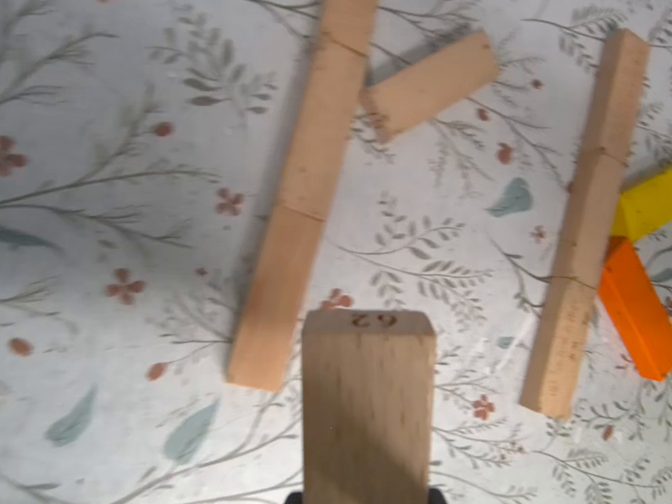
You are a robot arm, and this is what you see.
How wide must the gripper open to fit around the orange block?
32mm
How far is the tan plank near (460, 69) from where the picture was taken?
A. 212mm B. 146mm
A
